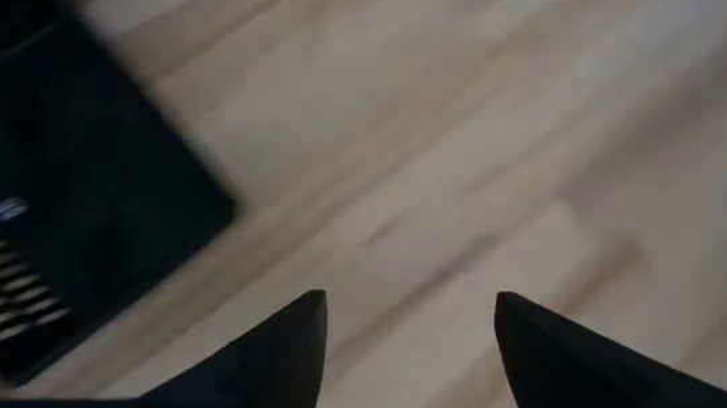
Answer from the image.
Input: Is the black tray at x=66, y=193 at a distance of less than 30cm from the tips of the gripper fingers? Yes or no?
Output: Yes.
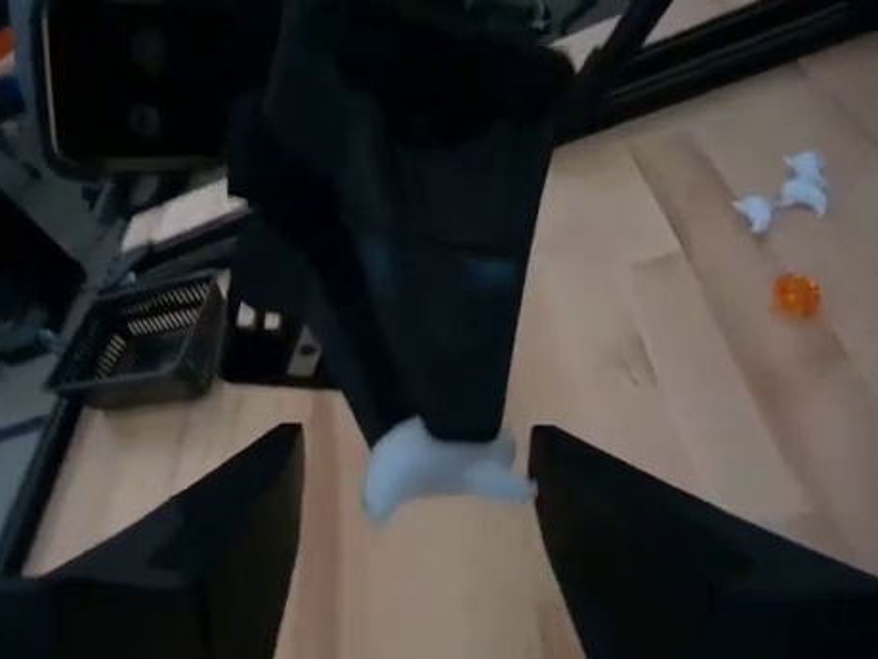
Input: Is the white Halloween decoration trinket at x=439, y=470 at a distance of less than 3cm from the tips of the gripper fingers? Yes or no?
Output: Yes.
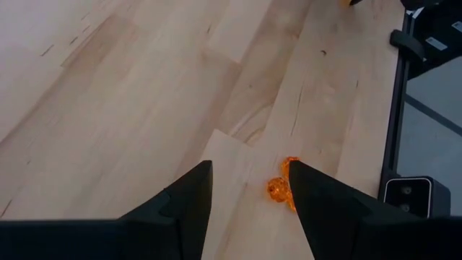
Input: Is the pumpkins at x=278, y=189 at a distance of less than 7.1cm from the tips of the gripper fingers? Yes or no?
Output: No.
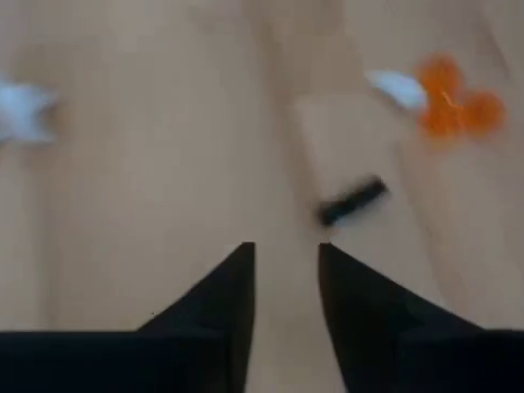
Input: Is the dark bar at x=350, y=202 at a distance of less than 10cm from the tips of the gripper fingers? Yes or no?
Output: Yes.
